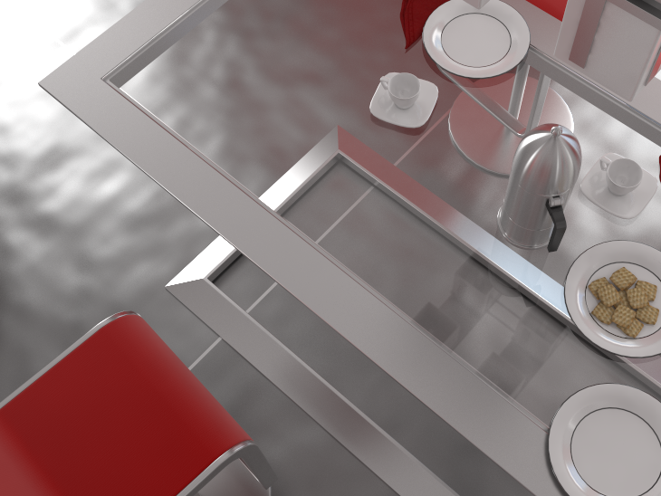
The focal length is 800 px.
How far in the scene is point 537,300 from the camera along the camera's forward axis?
135cm

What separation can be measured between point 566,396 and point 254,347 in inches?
50.0

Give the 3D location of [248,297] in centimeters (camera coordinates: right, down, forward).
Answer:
(-25, 15, 249)

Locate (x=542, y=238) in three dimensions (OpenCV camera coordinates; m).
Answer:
(0.37, -0.02, 1.37)

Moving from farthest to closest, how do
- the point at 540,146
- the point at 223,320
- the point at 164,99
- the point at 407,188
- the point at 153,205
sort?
the point at 153,205 > the point at 223,320 > the point at 164,99 > the point at 407,188 > the point at 540,146

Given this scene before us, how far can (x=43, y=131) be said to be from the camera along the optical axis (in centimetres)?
284

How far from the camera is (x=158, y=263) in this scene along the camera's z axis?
257 cm

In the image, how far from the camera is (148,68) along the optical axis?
1.64m

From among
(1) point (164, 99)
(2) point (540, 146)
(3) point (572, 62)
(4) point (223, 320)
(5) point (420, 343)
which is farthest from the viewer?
(4) point (223, 320)

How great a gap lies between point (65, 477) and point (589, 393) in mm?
973

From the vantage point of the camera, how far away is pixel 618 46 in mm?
784

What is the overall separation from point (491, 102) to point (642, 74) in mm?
762

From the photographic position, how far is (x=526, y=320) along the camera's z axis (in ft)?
4.38

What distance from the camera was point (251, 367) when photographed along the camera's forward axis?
7.84 ft

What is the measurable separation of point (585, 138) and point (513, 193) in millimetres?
298

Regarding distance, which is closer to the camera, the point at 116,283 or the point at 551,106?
the point at 551,106

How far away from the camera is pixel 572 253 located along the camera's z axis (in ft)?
4.54

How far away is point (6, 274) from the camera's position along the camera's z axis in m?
2.59

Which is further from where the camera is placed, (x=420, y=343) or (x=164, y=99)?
(x=164, y=99)

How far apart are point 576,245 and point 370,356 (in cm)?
41

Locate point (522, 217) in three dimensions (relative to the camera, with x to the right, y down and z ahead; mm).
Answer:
(317, -50, 1317)

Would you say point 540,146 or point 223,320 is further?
point 223,320

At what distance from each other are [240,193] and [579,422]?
72 cm
